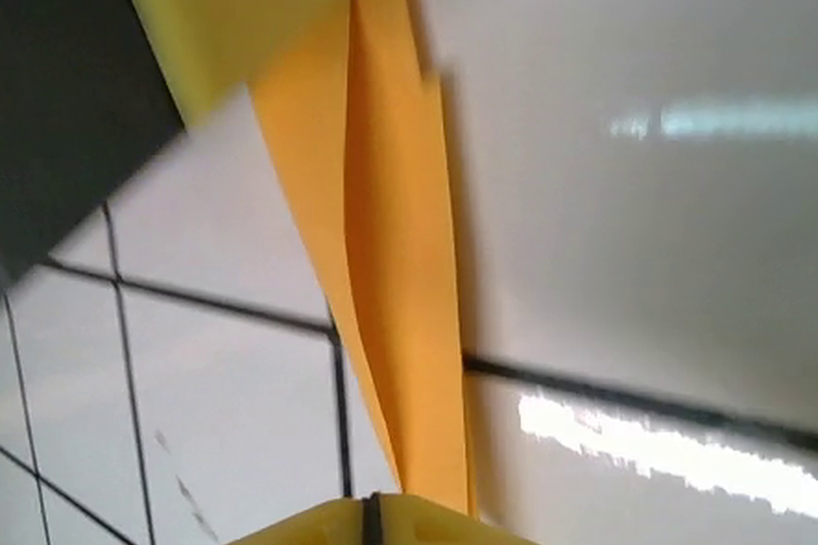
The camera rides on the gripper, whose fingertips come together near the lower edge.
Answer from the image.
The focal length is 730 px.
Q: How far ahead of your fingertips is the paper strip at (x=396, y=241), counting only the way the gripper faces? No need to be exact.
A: 6 centimetres
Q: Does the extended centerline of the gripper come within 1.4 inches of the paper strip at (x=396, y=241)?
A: yep
